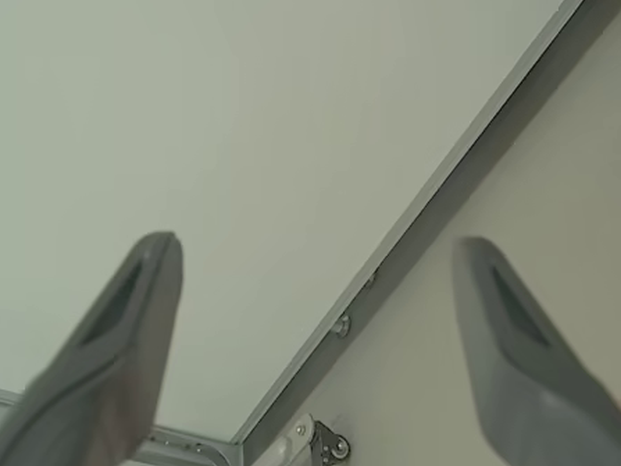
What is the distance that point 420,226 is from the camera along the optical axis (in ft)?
3.24

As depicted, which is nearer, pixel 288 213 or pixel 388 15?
pixel 388 15

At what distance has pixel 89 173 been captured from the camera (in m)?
0.81

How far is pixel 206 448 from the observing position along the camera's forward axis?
3.667 ft

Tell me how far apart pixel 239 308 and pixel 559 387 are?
89.4 centimetres

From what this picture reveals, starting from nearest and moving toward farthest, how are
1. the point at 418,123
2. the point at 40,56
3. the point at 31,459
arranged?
1. the point at 31,459
2. the point at 40,56
3. the point at 418,123

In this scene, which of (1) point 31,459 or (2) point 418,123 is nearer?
(1) point 31,459

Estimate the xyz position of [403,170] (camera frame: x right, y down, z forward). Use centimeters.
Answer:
(11.6, -7.8, 85.4)

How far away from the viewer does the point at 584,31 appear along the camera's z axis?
0.81 metres

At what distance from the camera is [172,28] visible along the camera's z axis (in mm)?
711

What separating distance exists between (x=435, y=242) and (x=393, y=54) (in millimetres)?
291

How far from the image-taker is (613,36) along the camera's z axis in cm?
76.2

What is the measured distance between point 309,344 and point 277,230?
220 millimetres

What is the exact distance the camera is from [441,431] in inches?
31.93

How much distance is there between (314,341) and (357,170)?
11.84 inches

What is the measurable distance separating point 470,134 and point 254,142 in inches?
10.34

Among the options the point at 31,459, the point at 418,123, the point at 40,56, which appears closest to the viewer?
the point at 31,459

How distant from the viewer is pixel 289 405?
3.741ft

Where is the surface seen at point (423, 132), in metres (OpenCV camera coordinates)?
(0.136, -0.121, 0.823)

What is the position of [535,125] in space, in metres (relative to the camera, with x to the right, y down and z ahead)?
(0.275, -0.131, 0.836)

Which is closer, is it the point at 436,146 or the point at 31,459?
the point at 31,459

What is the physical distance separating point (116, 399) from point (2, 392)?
3.383 ft

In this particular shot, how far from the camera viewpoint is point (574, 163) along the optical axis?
75.5cm
